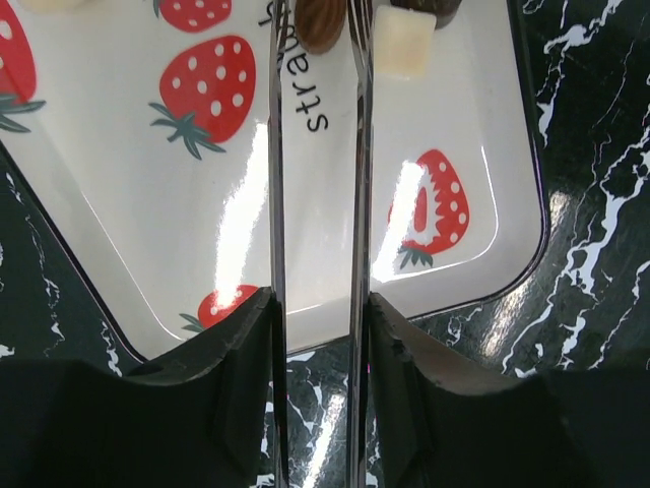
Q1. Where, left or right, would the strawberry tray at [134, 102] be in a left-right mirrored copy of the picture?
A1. right

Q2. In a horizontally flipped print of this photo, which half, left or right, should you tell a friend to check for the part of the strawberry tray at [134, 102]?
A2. right

